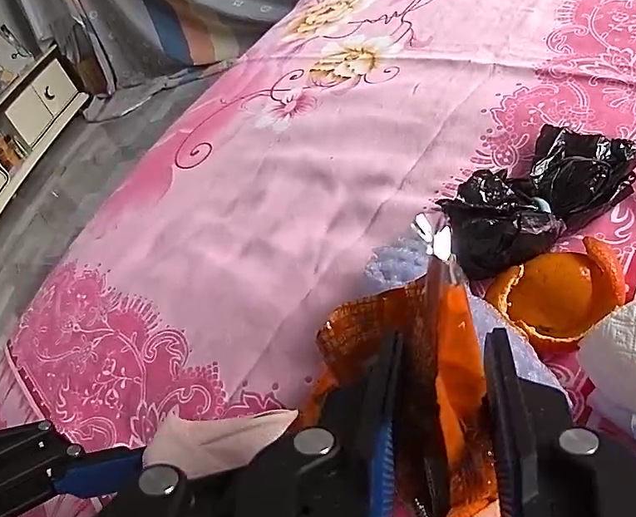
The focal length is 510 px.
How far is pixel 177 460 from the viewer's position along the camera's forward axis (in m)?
0.19

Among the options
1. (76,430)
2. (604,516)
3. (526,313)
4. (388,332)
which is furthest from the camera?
(76,430)

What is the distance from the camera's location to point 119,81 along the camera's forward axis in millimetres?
2670

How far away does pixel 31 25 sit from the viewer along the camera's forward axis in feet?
8.11

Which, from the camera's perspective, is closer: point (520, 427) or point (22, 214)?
point (520, 427)

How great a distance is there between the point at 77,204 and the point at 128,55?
0.91m

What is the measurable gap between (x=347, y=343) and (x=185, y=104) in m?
2.24

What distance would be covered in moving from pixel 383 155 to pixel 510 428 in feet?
0.95

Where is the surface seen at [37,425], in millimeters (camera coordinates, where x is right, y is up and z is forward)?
(-139, -80, 211)

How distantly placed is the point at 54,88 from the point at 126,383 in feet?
9.68

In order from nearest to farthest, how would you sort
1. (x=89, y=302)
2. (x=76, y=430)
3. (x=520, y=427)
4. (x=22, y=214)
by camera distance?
(x=520, y=427)
(x=76, y=430)
(x=89, y=302)
(x=22, y=214)

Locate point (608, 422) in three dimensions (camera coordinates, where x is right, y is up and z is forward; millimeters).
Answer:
(114, -70, 177)

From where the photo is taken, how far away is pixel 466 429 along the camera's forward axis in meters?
0.10

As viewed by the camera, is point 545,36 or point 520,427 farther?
point 545,36

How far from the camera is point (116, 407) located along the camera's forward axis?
32.2 cm

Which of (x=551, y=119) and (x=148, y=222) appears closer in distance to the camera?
(x=551, y=119)

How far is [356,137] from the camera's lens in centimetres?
37.8

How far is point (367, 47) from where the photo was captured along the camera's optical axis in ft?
1.53

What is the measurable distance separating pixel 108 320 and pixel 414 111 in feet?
0.94

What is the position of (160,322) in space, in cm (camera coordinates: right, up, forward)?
(-11.3, -4.5, 35.0)

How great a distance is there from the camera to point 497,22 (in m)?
0.40

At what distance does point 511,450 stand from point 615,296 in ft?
0.49

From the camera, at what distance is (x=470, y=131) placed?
0.33 m
